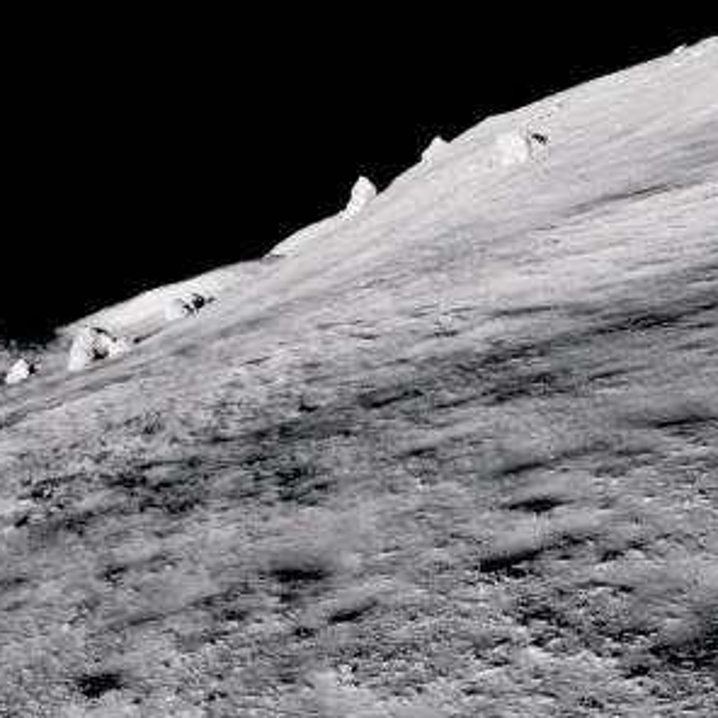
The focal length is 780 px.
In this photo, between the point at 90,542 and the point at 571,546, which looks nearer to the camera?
the point at 571,546

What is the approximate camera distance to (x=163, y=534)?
10790 mm

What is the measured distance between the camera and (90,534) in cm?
1239

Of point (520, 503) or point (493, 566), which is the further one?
point (520, 503)

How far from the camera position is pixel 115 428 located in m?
24.5

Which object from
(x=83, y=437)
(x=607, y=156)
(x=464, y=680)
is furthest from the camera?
(x=607, y=156)

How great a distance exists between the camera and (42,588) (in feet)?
34.1

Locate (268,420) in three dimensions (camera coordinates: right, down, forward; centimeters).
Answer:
(-187, 136, 1665)

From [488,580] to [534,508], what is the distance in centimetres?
126

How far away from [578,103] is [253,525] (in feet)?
192

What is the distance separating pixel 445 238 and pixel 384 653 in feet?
121

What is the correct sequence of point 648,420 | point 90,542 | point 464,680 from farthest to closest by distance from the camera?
point 90,542, point 648,420, point 464,680

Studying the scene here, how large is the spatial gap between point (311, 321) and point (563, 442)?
23.9 meters

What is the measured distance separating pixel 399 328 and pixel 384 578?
16118 millimetres

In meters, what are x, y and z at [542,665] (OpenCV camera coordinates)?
(1.12, 1.88, 4.53)

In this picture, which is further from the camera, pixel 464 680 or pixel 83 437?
pixel 83 437

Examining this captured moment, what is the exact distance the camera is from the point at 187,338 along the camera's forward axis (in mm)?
53748

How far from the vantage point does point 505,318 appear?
59.4 feet

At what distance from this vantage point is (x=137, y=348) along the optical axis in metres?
69.7

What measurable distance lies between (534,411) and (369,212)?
62.2 m

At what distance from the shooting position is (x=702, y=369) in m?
9.12

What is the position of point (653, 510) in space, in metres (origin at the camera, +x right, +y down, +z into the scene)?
(2.38, 1.23, 5.97)

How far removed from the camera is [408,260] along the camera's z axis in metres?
38.6
